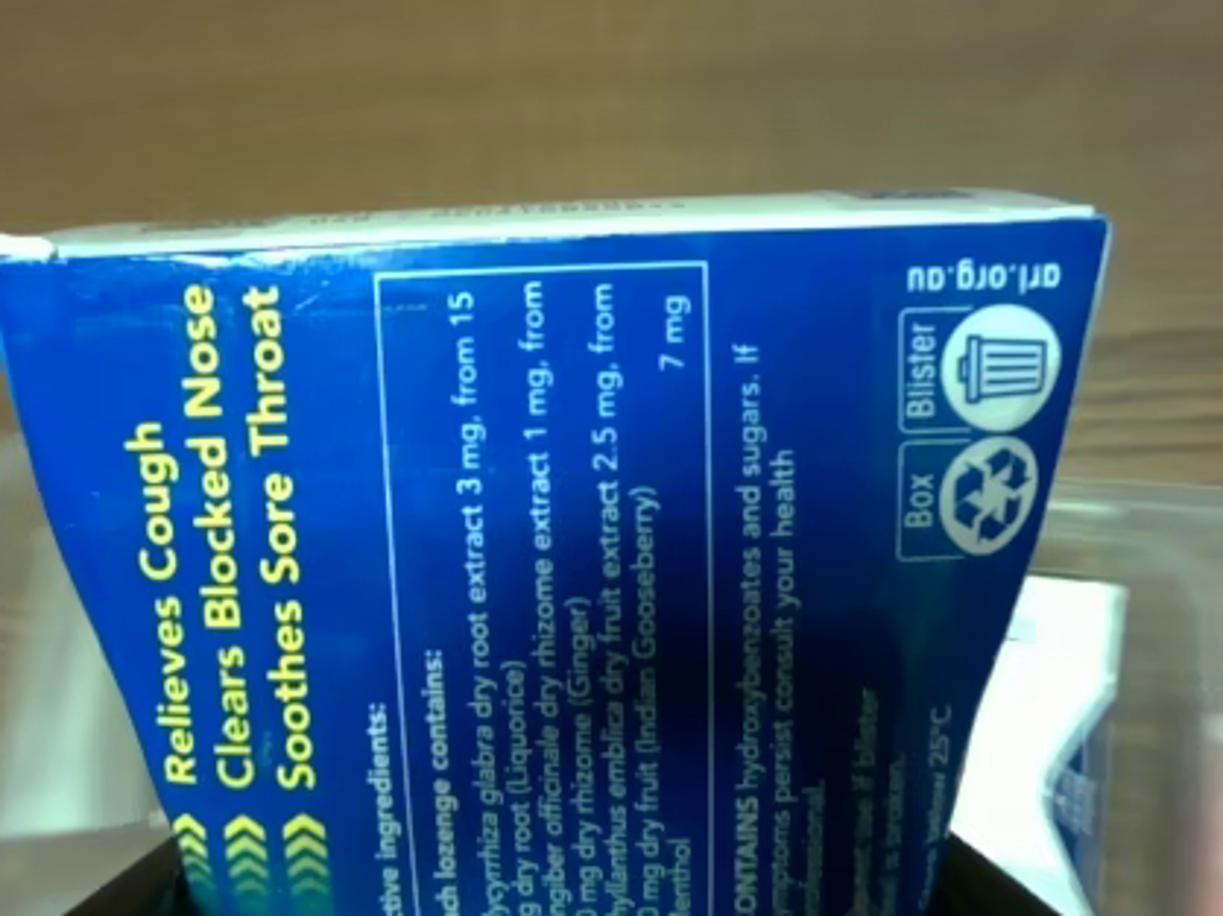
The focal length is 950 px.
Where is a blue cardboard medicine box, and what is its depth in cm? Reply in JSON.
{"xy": [545, 487], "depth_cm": 6.1}
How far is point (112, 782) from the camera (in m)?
0.340
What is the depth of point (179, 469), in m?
0.060
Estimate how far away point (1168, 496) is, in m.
0.282
